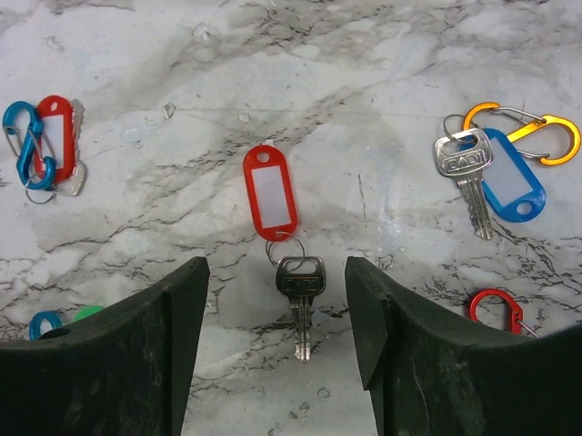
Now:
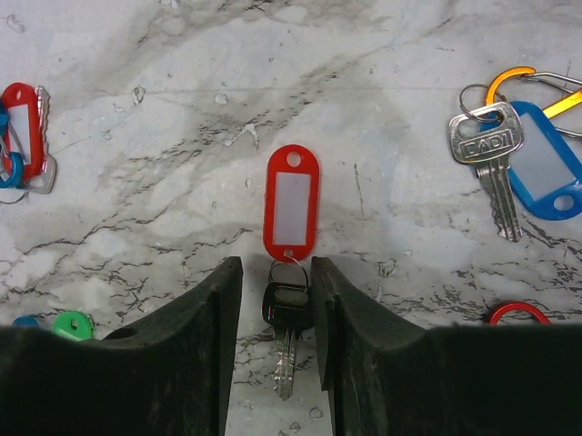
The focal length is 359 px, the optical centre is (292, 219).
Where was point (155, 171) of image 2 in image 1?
[182, 177]
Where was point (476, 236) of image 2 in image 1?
[458, 235]
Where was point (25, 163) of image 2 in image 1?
[58, 167]
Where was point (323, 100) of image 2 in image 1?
[332, 122]
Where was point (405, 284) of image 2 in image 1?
[400, 276]
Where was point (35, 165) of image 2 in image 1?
[67, 170]
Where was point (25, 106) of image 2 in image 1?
[60, 117]
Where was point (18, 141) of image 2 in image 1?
[51, 147]
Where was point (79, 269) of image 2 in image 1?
[102, 266]
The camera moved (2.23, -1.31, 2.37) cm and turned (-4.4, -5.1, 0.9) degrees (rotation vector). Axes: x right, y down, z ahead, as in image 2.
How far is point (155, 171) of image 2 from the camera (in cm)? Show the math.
Same point in image 1: (182, 177)
Lens distortion: small
Without the rotation = (182, 177) rotated by (4.4, 5.1, -0.9) degrees = (214, 152)
Parallax in x = 214 - 155 = 59 px
Pixels from centre = 214 - 292 = -78 px
Depth = (focal length · move right - pixels from centre · move ahead) / parallax = (359 · 2.23 - (-78) · 2.37) / 59 = (800.57 - (-184.86)) / 59 = 985.43 / 59 = 16.7 cm
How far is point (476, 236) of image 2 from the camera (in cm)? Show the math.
Same point in image 1: (458, 235)
Lens distortion: small
Without the rotation = (458, 235) rotated by (4.4, 5.1, -0.9) degrees = (499, 205)
Parallax in y = 205 - 236 = -31 px
Pixels from centre = 205 - 219 = -14 px
Depth = (focal length · move down - pixels from centre · move ahead) / parallax = (359 · (-1.31) - (-14) · 2.37) / (-31) = (-470.29 - (-33.18)) / (-31) = -437.11 / (-31) = 14.1 cm
